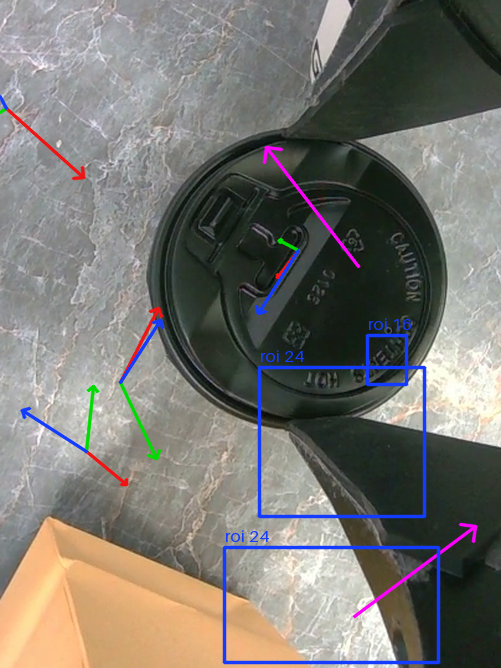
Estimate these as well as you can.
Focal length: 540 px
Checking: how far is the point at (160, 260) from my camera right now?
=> The depth is 143mm.
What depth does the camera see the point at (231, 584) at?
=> About 280mm from the camera.
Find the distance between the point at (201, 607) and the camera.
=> I'd estimate 231mm.
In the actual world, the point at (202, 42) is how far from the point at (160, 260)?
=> Just about 167mm.
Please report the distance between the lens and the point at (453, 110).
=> It's 116mm away.
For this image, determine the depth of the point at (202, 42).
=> 253mm.
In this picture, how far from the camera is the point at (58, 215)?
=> About 252mm.
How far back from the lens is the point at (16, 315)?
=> Approximately 254mm.
